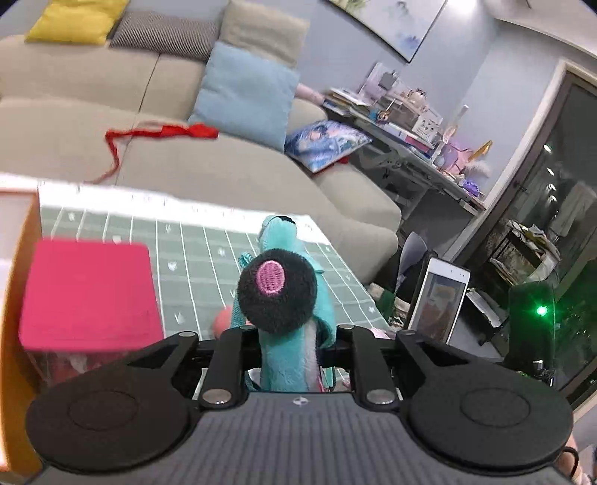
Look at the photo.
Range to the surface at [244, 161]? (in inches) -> Around 33.7 in.
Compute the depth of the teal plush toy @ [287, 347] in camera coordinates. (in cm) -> It's about 8.7 cm away.
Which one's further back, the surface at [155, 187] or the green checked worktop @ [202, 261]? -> It's the surface at [155, 187].
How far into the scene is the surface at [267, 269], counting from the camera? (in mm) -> About 87 mm from the camera.
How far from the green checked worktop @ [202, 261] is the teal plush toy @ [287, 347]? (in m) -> Looks like 0.377 m.
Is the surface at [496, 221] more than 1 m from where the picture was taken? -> Yes.
